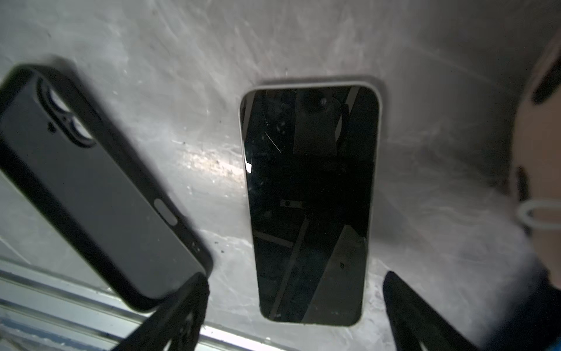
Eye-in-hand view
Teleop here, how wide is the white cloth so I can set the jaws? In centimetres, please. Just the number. can't see any white cloth
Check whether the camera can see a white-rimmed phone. yes
